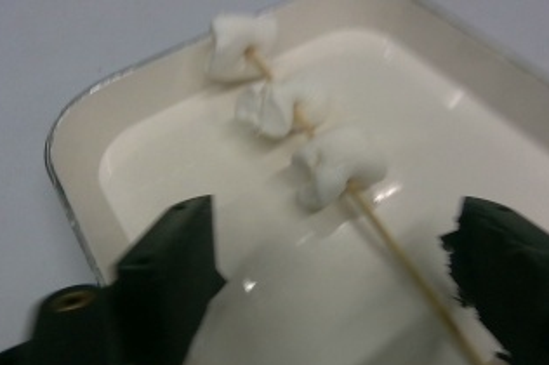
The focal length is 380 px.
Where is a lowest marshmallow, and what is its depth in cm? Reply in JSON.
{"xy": [339, 159], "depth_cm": 11.4}
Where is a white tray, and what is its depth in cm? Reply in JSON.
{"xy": [322, 343], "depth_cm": 10.1}
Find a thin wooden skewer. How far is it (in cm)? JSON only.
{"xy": [478, 364], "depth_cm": 9.7}
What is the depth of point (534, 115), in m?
0.129
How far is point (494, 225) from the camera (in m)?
0.077
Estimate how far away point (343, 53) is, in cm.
16.1
